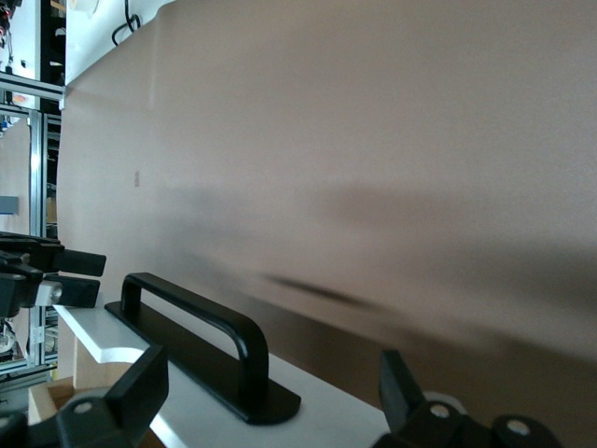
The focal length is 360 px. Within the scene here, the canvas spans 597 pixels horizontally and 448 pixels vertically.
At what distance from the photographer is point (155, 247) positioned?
618 millimetres

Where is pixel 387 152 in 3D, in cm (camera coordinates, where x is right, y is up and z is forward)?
(7.0, 5.9, 29.0)

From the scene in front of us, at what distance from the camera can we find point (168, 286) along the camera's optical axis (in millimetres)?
248

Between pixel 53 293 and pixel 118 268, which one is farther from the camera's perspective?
pixel 118 268

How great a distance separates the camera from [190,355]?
203 mm

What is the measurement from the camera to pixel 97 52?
86.8 centimetres

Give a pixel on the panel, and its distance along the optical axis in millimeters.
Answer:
[317, 411], 160 millimeters

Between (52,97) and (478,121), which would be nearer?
(478,121)

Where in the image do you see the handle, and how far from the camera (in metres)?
[199, 304], 0.209 metres

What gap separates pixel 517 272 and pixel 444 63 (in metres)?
0.15

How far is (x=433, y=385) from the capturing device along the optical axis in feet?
0.86

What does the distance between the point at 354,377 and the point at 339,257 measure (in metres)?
0.11

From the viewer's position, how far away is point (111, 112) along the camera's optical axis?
0.79 meters

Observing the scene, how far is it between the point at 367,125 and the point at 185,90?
1.149 ft

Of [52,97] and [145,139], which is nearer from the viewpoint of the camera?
[145,139]

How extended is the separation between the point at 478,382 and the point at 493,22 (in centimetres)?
23.6

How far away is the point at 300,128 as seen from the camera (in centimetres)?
36.3

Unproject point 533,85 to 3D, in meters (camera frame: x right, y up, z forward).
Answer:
(0.140, 0.085, 0.216)

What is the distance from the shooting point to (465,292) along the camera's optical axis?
245 mm
